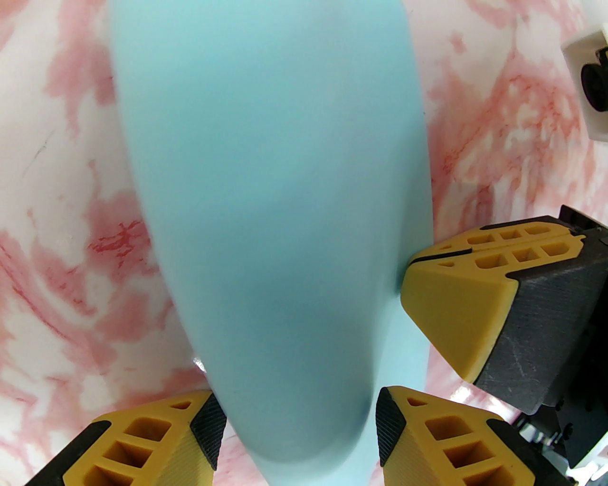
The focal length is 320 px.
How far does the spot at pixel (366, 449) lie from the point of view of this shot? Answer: approximately 13 cm
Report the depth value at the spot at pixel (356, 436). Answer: approximately 12 cm
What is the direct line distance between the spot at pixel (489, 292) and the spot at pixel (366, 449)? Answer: approximately 11 cm
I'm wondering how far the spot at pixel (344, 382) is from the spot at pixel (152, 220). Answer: approximately 8 cm
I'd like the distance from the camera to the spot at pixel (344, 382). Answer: approximately 10 cm
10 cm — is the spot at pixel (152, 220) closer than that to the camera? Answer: yes
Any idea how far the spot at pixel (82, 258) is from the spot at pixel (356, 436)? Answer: approximately 13 cm
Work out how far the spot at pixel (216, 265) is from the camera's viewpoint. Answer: approximately 7 cm
